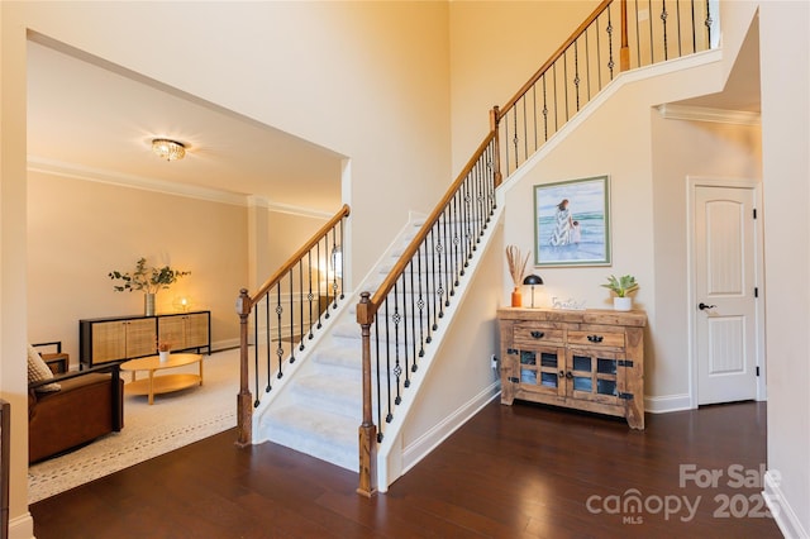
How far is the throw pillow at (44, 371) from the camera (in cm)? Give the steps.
Edges: (27, 346), (58, 391)
Actual size ≈ 38.6 cm
Size in the image = √((58 − 27)² + (391 − 346)²) = 55 px
Focal length ≈ 380 px
Depth = focal length × actual size ÷ size in the image = 380 × 38.6 ÷ 55 = 266.7 cm
